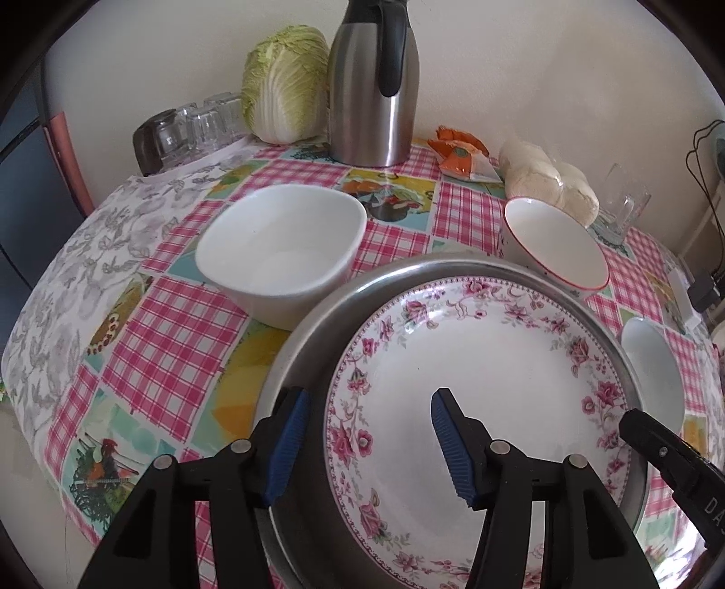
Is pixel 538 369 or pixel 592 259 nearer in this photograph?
pixel 538 369

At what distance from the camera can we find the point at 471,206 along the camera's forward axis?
0.297 m

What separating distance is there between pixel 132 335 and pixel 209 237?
5.00 inches

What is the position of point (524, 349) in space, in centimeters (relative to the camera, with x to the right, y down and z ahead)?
(10.4, 2.0, 16.2)

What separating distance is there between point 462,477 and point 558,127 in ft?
1.942

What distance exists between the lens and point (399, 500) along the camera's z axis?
11.3 cm

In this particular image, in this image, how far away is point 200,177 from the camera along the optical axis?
1.097 feet

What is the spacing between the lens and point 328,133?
1.095 feet

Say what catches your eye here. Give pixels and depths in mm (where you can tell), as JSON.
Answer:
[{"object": "orange packet", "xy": [462, 156], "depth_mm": 305}, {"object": "white rounded-square bowl", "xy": [281, 245], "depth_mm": 233}, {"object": "black handle", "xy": [390, 56]}, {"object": "pink-checked patchwork oilcloth", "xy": [172, 326], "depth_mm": 194}]

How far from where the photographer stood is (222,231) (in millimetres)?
178

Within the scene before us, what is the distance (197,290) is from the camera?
8.47 inches

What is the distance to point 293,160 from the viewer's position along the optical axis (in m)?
0.354

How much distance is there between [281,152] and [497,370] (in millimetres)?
425

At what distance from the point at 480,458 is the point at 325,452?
0.196ft

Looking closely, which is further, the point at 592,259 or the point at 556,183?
the point at 556,183

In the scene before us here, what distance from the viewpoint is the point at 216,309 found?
206 millimetres

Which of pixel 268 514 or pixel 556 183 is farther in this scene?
pixel 556 183

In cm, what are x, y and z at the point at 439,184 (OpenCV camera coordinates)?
(9.4, -17.5, 32.3)
